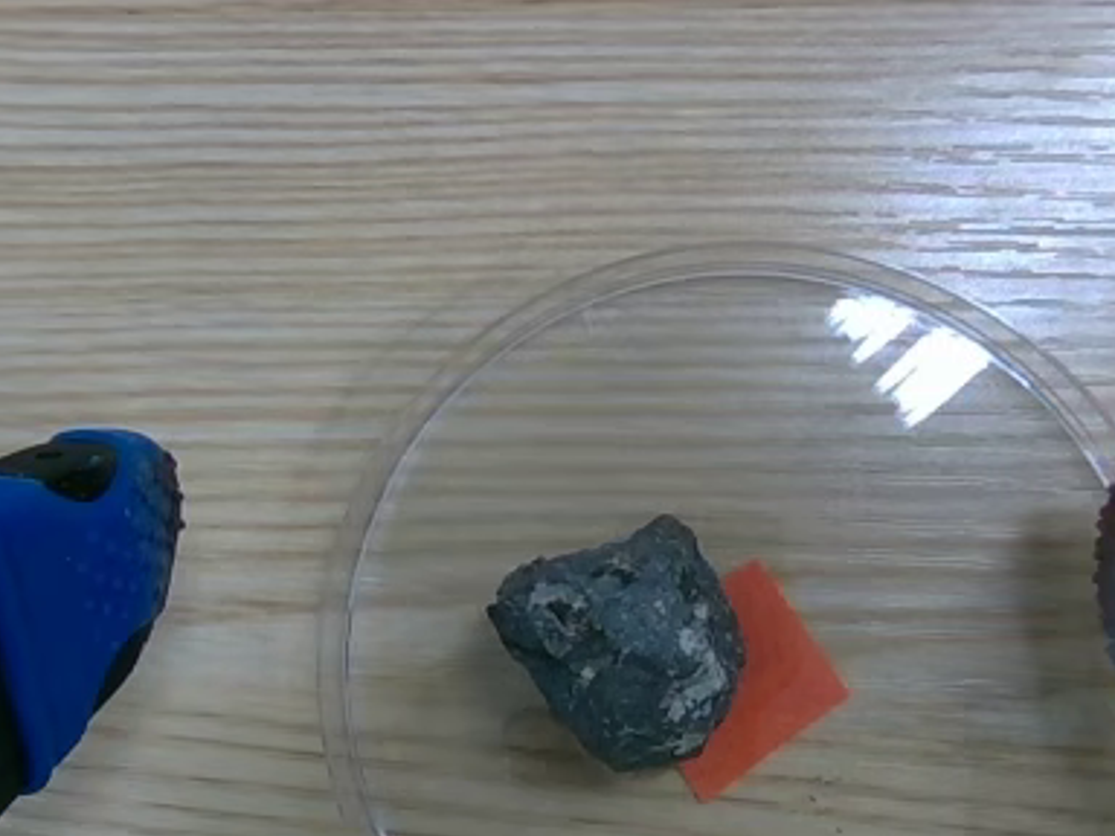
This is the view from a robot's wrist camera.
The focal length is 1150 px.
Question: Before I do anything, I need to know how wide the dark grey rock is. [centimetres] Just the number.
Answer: 2.2

